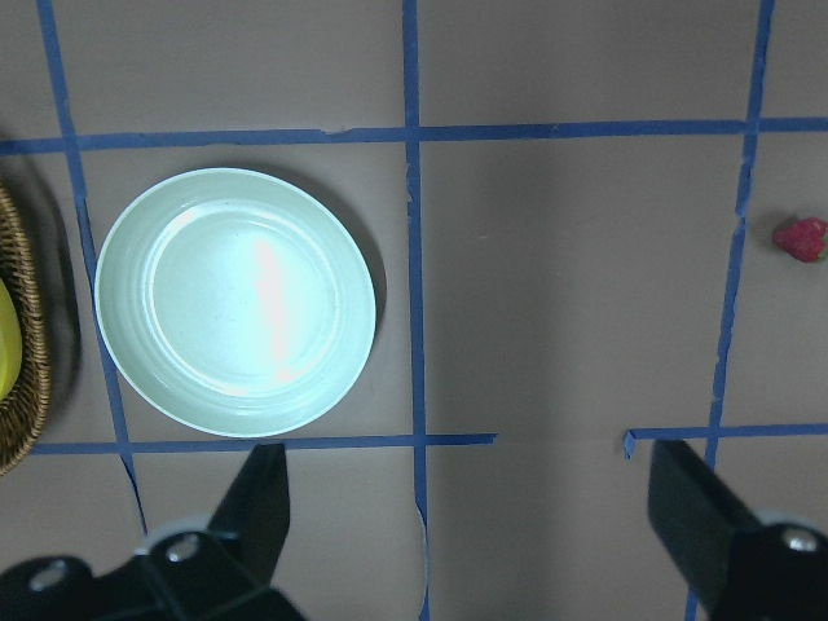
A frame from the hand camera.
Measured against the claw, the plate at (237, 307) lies left.
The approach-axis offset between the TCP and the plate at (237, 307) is 29.1 cm.
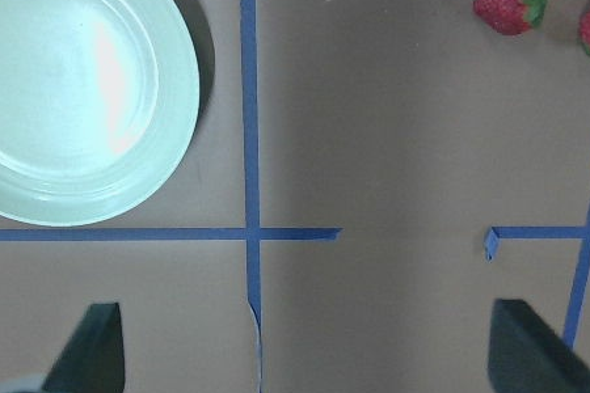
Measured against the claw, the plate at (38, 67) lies left.
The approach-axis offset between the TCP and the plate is 24.8 cm.
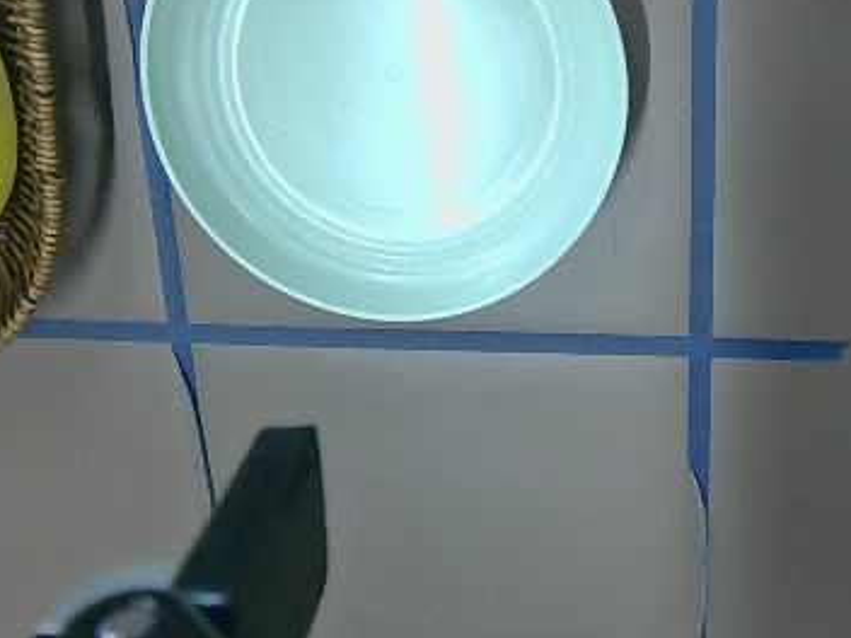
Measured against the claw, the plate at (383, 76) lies left.
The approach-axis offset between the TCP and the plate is 31.6 cm.
